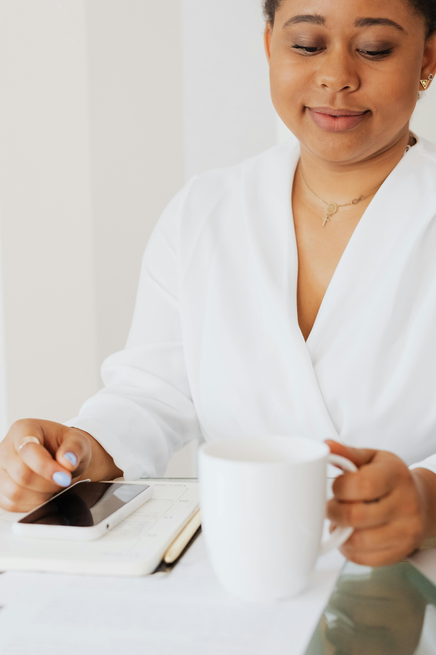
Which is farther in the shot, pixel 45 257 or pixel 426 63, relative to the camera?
pixel 45 257

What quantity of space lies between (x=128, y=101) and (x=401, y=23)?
89 cm

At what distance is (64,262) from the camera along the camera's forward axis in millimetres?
1911

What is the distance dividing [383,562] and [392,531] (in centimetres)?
3

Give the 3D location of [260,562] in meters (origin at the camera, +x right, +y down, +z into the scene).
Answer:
(0.03, 0.18, 0.59)

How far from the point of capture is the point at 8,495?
2.67ft

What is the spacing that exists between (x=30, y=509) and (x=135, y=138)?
3.99ft

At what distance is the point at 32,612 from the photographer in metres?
0.59

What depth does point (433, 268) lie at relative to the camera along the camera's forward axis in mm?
1144

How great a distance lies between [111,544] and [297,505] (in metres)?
0.22

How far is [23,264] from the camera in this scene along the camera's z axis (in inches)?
75.8

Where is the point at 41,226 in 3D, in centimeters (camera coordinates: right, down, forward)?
(-44, -25, 190)

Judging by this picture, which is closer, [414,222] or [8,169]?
[414,222]

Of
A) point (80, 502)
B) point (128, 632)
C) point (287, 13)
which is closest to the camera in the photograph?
point (128, 632)

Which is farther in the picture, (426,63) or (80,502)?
(426,63)

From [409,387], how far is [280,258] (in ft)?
0.90

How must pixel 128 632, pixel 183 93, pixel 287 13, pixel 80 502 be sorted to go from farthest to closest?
pixel 183 93 > pixel 287 13 > pixel 80 502 > pixel 128 632

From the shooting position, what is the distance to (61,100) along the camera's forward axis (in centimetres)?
185

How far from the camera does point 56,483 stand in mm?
820

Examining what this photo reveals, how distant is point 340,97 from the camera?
1.09 meters

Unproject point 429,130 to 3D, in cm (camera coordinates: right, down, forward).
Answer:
(47, -44, 172)

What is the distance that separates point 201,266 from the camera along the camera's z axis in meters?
1.26

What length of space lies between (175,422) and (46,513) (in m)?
0.49
